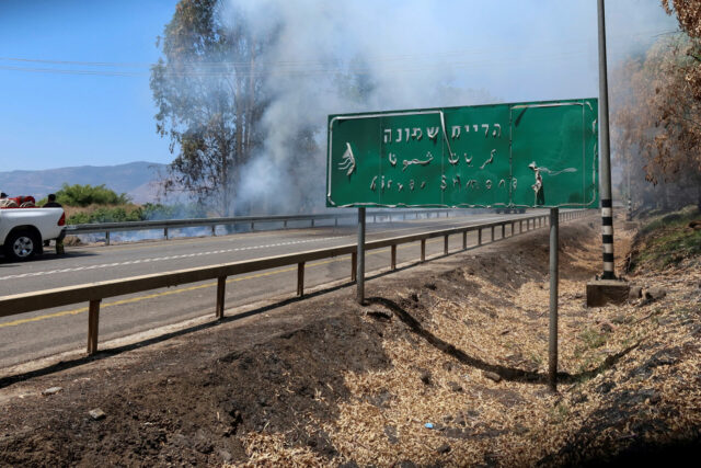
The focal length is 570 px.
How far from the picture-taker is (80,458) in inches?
155

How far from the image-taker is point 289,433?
520 cm

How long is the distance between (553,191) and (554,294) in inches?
50.6

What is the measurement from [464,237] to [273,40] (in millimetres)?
30561

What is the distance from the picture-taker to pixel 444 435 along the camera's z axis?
230 inches

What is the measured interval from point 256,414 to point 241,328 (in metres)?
2.03

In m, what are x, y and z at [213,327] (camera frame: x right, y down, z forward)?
(-1.75, 1.19, 7.27)

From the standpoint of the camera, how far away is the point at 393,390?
22.1 ft

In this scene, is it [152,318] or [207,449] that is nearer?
[207,449]

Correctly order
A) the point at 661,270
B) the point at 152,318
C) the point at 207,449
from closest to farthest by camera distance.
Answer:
the point at 207,449 → the point at 152,318 → the point at 661,270

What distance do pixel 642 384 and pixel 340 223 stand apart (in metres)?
36.7

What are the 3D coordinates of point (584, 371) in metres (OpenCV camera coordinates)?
(2.99, 1.75, 7.30)

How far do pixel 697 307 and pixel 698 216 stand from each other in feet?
76.2

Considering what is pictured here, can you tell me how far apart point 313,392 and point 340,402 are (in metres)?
0.33

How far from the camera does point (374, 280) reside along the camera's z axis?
11.2 meters

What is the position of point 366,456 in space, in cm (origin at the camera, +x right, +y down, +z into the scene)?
(15, 206, 528)

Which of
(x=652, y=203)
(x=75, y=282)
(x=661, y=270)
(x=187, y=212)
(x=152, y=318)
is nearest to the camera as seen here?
(x=152, y=318)

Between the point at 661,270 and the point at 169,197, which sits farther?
the point at 169,197

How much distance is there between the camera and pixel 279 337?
6582 millimetres

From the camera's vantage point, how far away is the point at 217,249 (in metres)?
18.3

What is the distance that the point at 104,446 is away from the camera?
4102 mm

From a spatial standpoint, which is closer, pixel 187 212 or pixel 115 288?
pixel 115 288

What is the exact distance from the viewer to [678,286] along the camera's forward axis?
10.4m
